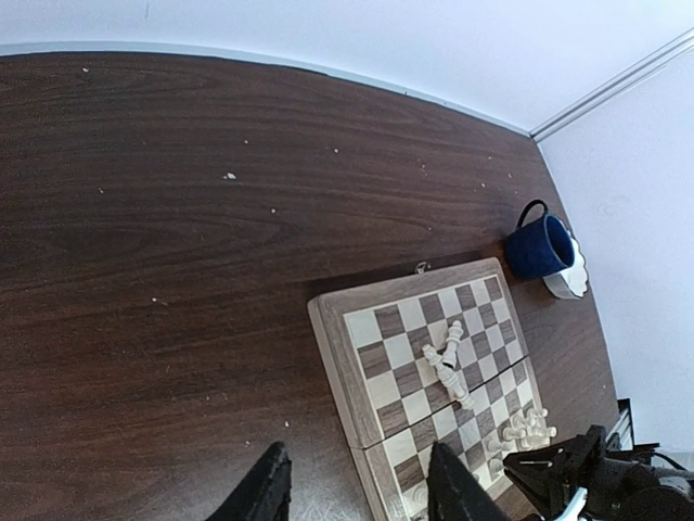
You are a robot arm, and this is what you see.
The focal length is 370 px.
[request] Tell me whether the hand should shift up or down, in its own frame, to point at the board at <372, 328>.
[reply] down
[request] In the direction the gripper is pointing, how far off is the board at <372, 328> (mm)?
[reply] 224 mm
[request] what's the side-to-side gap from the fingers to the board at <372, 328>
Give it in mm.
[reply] 11 mm to the right
